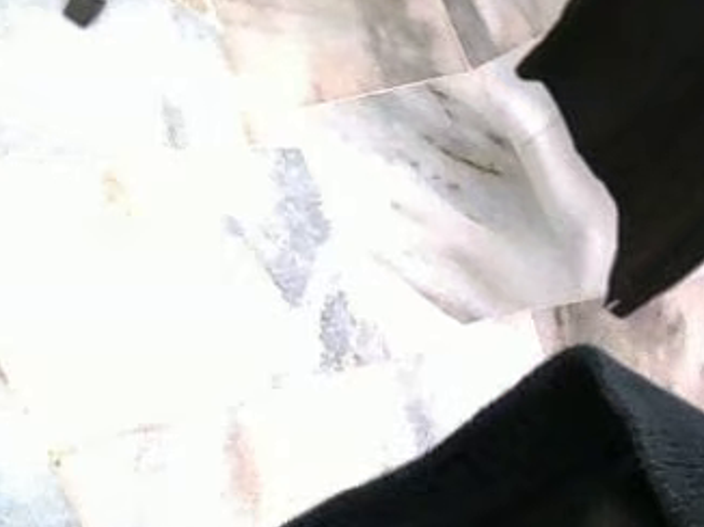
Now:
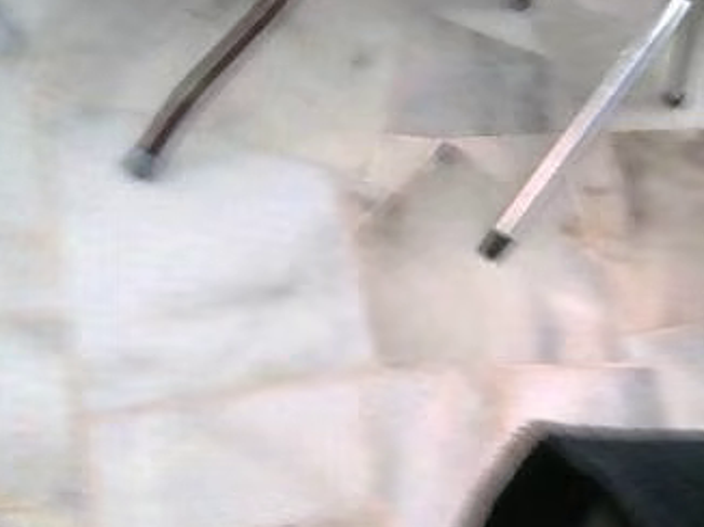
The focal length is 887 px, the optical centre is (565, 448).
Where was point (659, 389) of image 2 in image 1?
[312, 172]
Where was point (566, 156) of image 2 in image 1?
out of view
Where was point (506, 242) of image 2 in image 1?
[100, 5]
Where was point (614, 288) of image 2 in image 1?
[245, 59]
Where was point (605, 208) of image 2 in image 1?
out of view
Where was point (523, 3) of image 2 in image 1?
out of view
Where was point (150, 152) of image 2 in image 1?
out of view
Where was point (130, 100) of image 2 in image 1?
out of view
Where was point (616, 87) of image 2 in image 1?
out of view
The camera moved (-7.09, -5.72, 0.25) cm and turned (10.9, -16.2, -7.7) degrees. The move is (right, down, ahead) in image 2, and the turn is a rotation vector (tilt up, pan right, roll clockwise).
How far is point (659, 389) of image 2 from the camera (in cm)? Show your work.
Same point in image 1: (312, 172)
Lens distortion: small
With the camera's turn undone = (312, 172) rotated by (-10.9, 16.2, 7.7) degrees = (599, 343)
Shift in x = 599 − 659 = -60 px
Pixels from centre = 599 − 565 = 34 px
Depth = (focal length × move right − pixels from centre × move ahead) ÷ shift = (887 × (-7.09) − 34 × 0.25) ÷ (-60) = (-6288.83 − 8.5) ÷ (-60) = -6297.33 ÷ (-60) = 105.0 cm
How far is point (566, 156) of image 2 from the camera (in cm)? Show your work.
Same point in image 1: out of view, so can't triangulate
Depth by eye ≈ 96.4 cm
